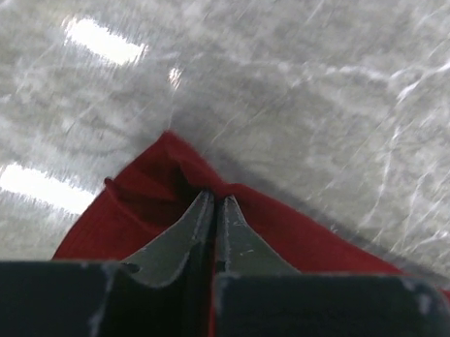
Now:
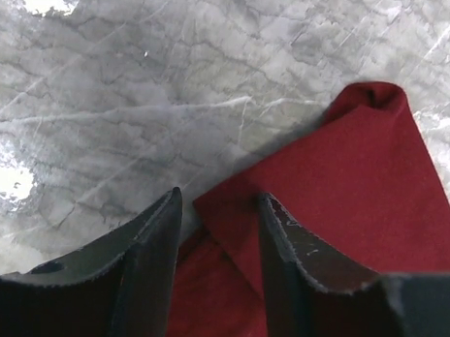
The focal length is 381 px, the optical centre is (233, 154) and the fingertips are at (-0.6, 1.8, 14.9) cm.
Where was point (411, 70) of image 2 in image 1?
[295, 33]
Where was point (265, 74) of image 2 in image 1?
[188, 38]
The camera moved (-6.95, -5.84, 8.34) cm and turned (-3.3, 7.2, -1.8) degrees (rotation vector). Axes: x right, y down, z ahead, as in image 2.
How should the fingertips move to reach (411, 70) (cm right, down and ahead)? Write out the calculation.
In image 1: (295, 33)
Lens distortion: small
With the camera's turn undone = (295, 33) rotated by (3.3, -7.2, 1.8) degrees = (251, 11)
Parallax in x = 251 - 411 = -160 px
Pixels from centre = 251 - 233 = 18 px
Depth = (focal length * move right - pixels from centre * move ahead) / parallax = (381 * (-6.95) - 18 * 8.34) / (-160) = (-2647.95 - 150.12) / (-160) = -2798.07 / (-160) = 17.5 cm
Right of the camera = (x - centre x) * depth / focal length = (411 - 233) * 17.5 / 381 = 8.2 cm
Down from the camera = (y - centre y) * depth / focal length = (70 - 154) * 17.5 / 381 = -3.9 cm
From the fingertips = (right, down, depth) - fingertips = (8.2, -3.9, 17.5) - (-0.6, 1.8, 14.9) = (8.8, -5.7, 2.6) cm
Would the fingertips close on that exact spot? no
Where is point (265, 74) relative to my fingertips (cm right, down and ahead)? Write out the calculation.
In image 1: (188, 38)
Lens distortion: small
With the camera's turn undone = (188, 38) rotated by (3.3, -7.2, 1.8) degrees = (141, 8)
Parallax in x = 141 - 265 = -124 px
Pixels from centre = 141 - 233 = -92 px
Depth = (focal length * move right - pixels from centre * move ahead) / parallax = (381 * (-6.95) - (-92) * 8.34) / (-124) = (-2647.95 - (-767.28)) / (-124) = -1880.67 / (-124) = 15.2 cm
Right of the camera = (x - centre x) * depth / focal length = (265 - 233) * 15.2 / 381 = 1.3 cm
Down from the camera = (y - centre y) * depth / focal length = (74 - 154) * 15.2 / 381 = -3.2 cm
From the fingertips = (right, down, depth) - fingertips = (1.3, -3.2, 15.2) - (-0.6, 1.8, 14.9) = (1.9, -5.0, 0.3) cm
Would the fingertips close on that exact spot? no
